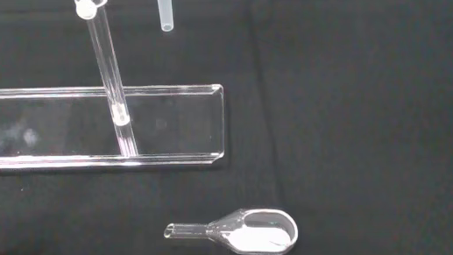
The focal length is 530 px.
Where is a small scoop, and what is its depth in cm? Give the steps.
Location: (250, 231)
Opposite edges: (165, 231), (297, 231)
Size in pixels = 297 - 165 = 132 px
Physical size: about 10.7 cm
Distance = focal length * physical size / size in pixels = 530 * 10.7 / 132 = 43.0 cm
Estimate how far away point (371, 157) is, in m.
0.493
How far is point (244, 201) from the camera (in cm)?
46.1
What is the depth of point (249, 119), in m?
0.526
